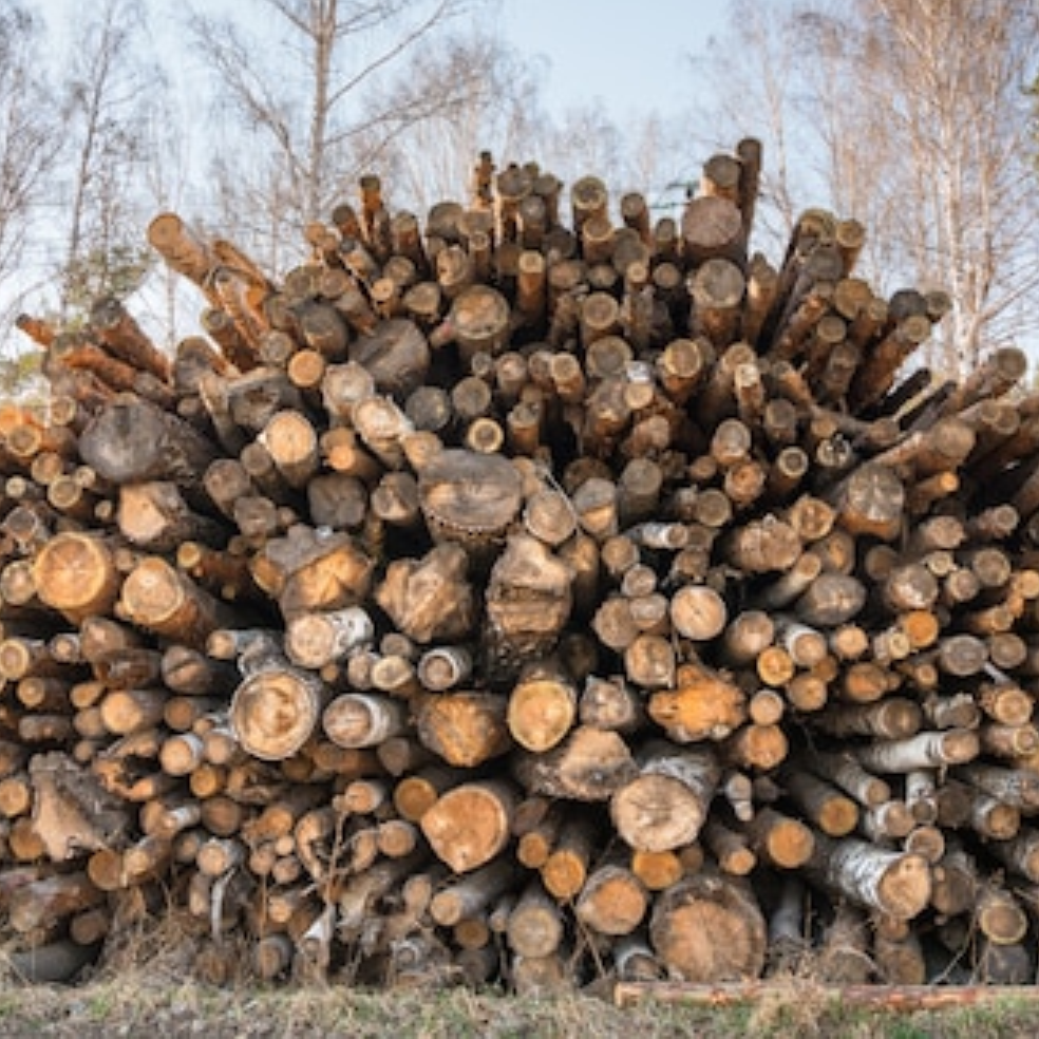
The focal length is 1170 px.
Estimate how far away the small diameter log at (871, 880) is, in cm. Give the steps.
Endpoints: (810, 863), (931, 895)
Real span ≈ 39.3 cm
Apparent span = sqrt((931 - 810)^2 + (895 - 863)^2) = 125 px
Depth = focal length * real span / apparent span = 1170 * 39.3 / 125 = 367.8 cm
